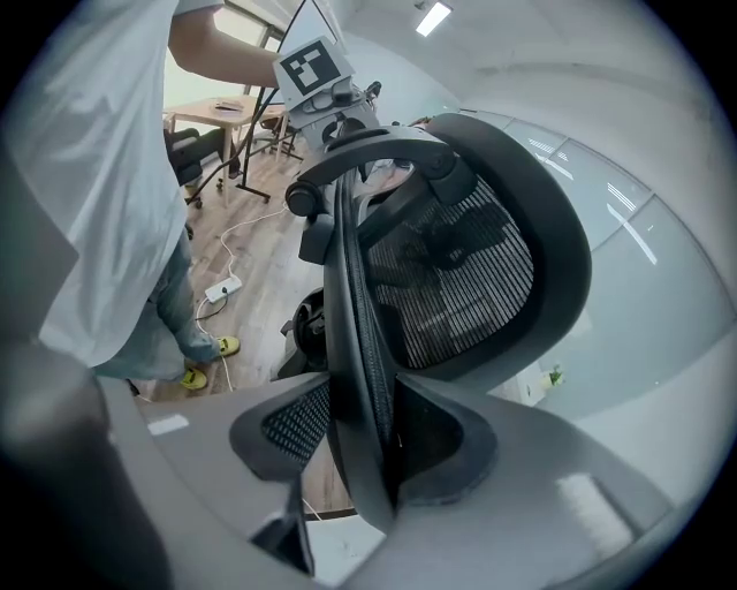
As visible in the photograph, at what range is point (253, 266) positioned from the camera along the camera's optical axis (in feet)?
3.490

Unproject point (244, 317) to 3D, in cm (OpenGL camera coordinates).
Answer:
(-70.1, -15.2, -88.8)

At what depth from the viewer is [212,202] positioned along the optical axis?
111.3cm

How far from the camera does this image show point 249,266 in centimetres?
104.5

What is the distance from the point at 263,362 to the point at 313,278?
663mm

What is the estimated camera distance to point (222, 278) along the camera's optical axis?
91.7 cm

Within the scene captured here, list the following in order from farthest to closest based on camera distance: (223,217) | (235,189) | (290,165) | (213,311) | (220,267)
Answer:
(290,165)
(235,189)
(223,217)
(220,267)
(213,311)

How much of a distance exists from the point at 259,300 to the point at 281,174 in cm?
165.5

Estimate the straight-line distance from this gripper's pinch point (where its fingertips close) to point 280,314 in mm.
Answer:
1043

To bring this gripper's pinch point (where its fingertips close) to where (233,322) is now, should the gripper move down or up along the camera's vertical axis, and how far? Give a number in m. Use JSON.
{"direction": "down", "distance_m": 0.122}

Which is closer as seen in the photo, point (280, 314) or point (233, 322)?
point (233, 322)

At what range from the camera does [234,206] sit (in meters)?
1.199

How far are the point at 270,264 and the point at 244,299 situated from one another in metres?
0.312

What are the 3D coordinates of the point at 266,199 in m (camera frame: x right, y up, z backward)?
(-0.916, 0.841, -1.379)

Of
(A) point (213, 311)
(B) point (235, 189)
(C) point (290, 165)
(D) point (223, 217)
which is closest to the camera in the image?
(A) point (213, 311)

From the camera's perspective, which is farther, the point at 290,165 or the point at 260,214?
the point at 290,165

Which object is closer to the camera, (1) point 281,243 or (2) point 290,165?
(1) point 281,243

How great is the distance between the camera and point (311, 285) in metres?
1.214

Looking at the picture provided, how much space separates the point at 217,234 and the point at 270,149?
1.795m

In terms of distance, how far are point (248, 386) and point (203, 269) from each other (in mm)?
780

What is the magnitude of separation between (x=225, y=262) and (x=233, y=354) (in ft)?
2.012

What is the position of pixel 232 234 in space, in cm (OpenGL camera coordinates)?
(-99.8, 42.2, -108.3)

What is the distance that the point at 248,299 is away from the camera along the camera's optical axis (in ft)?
3.114

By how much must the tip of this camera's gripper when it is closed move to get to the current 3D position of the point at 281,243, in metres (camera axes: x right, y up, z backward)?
(-0.652, 0.423, -1.156)

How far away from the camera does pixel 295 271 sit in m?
1.204

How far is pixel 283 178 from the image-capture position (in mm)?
1715
